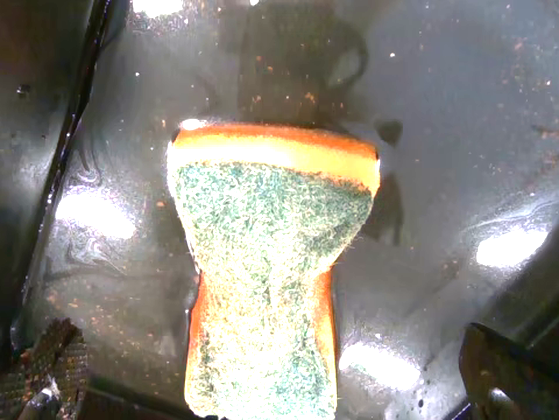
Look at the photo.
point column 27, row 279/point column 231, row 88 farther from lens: point column 27, row 279
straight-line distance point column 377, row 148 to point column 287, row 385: 7.8 cm
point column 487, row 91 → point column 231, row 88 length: 7.2 cm
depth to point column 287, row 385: 11.9 cm
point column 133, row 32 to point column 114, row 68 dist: 1.1 cm
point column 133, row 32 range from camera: 10.1 cm
